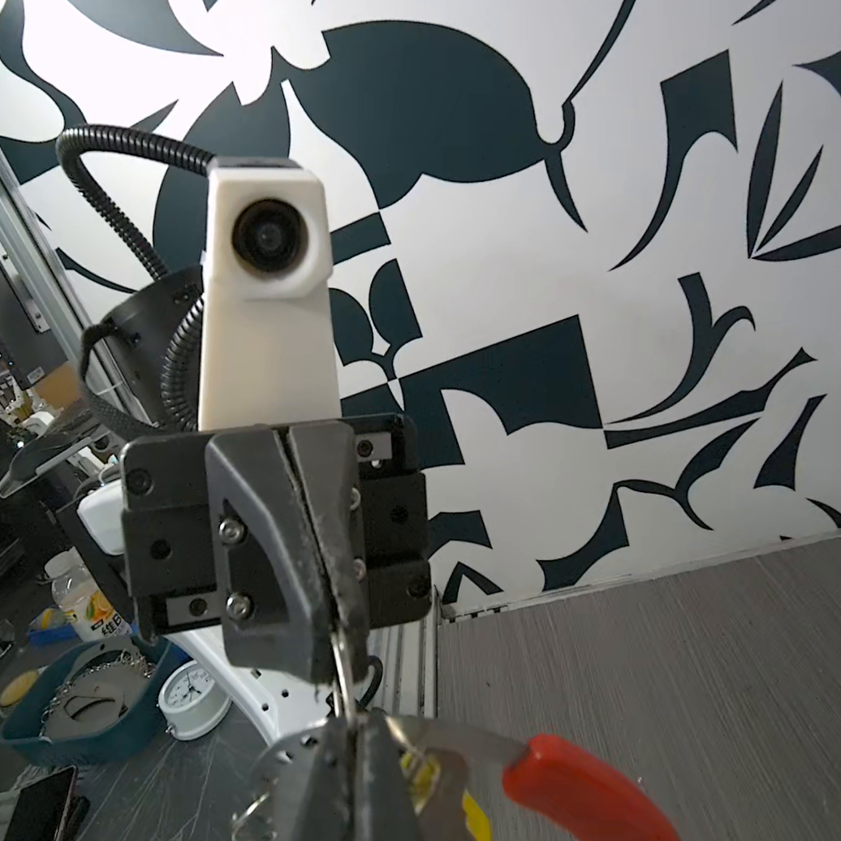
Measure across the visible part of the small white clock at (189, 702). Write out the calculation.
Actual size ≈ 8.6 cm
Edge pixels: (169, 677), (211, 730)
Size in pixels = √((211 - 169)² + (730 - 677)²) = 68 px
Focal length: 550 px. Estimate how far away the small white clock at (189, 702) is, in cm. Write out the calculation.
Depth = focal length × actual size / size in pixels = 550 × 8.6 / 68 = 69.6 cm
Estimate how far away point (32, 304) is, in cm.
69.5
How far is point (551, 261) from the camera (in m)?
0.572
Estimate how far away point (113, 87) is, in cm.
55.9
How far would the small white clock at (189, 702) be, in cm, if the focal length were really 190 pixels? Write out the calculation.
Depth = focal length × actual size / size in pixels = 190 × 8.6 / 68 = 24.0 cm
